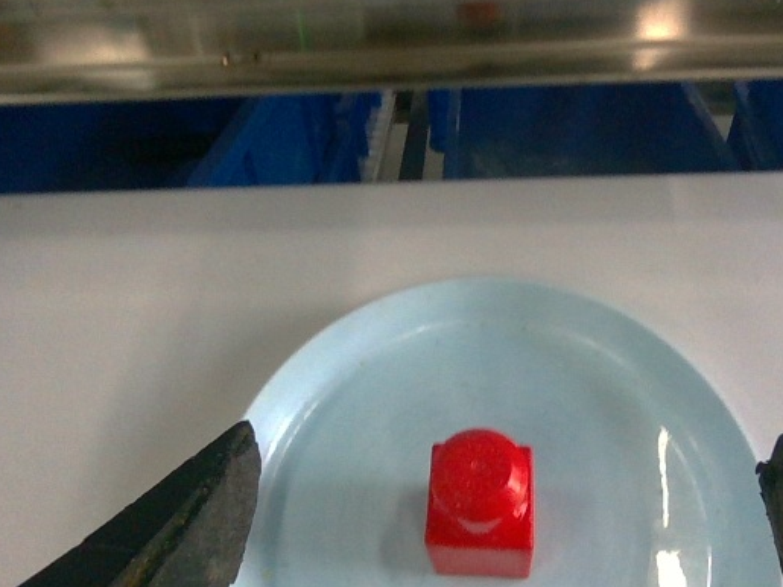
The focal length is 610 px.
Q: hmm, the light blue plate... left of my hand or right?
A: Right
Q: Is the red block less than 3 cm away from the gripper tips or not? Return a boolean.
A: False
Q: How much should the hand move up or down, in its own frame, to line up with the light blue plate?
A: Down: 10.2 cm
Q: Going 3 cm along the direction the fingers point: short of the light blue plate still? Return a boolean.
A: True
